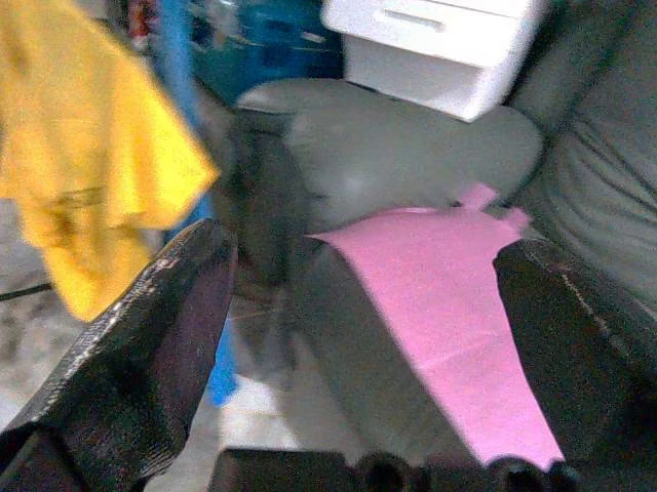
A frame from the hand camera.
quick q: the point at (101, 330) farther from cam than the point at (35, 323)?
Answer: no
Distance of the point at (421, 243) from the lens? [inches] Tell me briefly.
Answer: Approximately 25.5 inches.
Which object, the point at (519, 335) or the point at (358, 170), has more distance to the camera? Tell me briefly.
Answer: That's the point at (358, 170).
